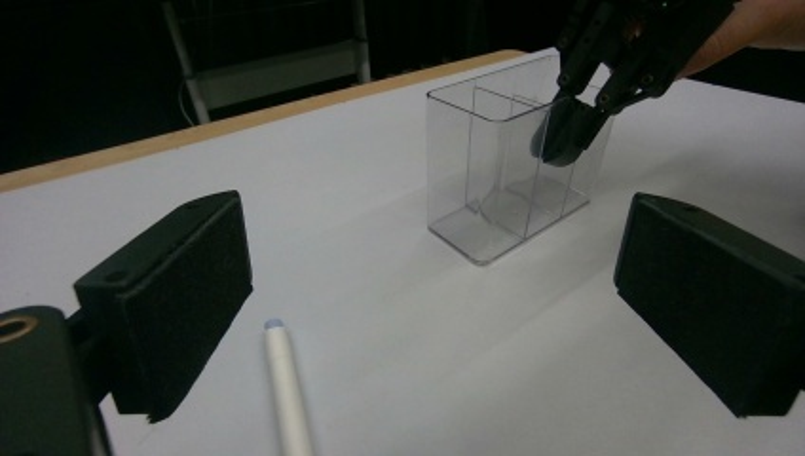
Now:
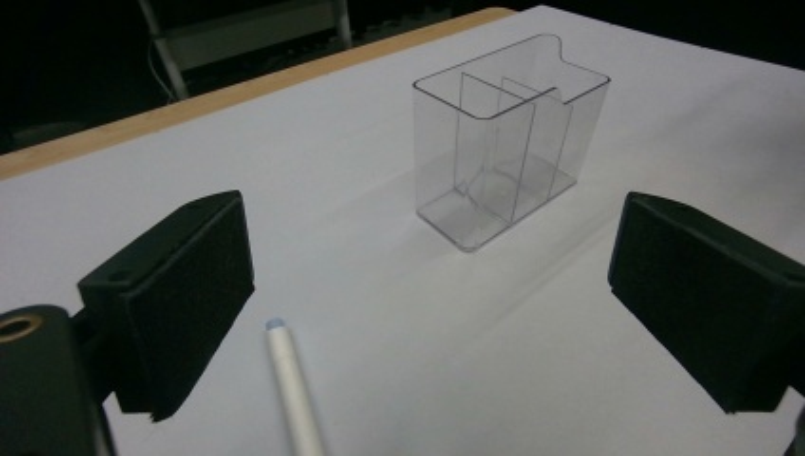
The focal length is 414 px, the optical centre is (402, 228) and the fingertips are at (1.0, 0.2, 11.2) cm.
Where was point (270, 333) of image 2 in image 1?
[268, 333]
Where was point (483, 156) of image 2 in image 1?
[495, 176]
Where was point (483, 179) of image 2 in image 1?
[495, 198]
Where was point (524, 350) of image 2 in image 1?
[536, 363]
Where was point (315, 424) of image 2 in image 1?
[308, 427]
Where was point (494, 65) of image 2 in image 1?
[506, 81]
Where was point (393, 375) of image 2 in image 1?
[394, 381]
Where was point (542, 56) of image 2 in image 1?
[551, 77]
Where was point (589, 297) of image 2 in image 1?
[604, 312]
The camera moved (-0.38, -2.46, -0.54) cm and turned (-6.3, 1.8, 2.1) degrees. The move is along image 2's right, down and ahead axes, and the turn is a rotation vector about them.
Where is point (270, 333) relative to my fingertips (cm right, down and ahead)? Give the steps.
In image 1: (268, 333)
Lens distortion: small
Corrected for the turn = (268, 333) rotated by (6.3, -1.8, -2.1) degrees = (260, 291)
Shift in y = 291 − 333 = -42 px
Pixels from centre = 291 − 228 = 63 px
Depth = (focal length × move down − pixels from centre × move ahead) ÷ shift = (414 × (-2.46) − 63 × (-0.54)) ÷ (-42) = (-1018.44 − (-34.02)) ÷ (-42) = -984.42 ÷ (-42) = 23.4 cm
Right of the camera = (x − centre x) × depth ÷ focal length = (270 − 402) × 23.4 ÷ 414 = -7.5 cm
Down from the camera = (y − centre y) × depth ÷ focal length = (333 − 228) × 23.4 ÷ 414 = 5.9 cm
From the fingertips = (right, down, depth) − fingertips = (-7.5, 5.9, 23.4) − (1.0, 0.2, 11.2) = (-8.5, 5.7, 12.2) cm
Between the fingers? no
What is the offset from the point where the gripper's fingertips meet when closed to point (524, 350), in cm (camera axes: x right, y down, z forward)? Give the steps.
In image 1: (536, 363)
Lens distortion: small
Corrected for the turn = (536, 363) rotated by (6.3, -1.8, -2.1) degrees = (522, 309)
Shift in y = 309 − 350 = -41 px
Pixels from centre = 309 − 228 = 81 px
Depth = (focal length × move down − pixels from centre × move ahead) ÷ shift = (414 × (-2.46) − 81 × (-0.54)) ÷ (-41) = (-1018.44 − (-43.74)) ÷ (-41) = -974.7 ÷ (-41) = 23.8 cm
Right of the camera = (x − centre x) × depth ÷ focal length = (524 − 402) × 23.8 ÷ 414 = 7.0 cm
Down from the camera = (y − centre y) × depth ÷ focal length = (350 − 228) × 23.8 ÷ 414 = 7.0 cm
From the fingertips = (right, down, depth) − fingertips = (7.0, 7.0, 23.8) − (1.0, 0.2, 11.2) = (6.0, 6.8, 12.6) cm
Between the fingers? no
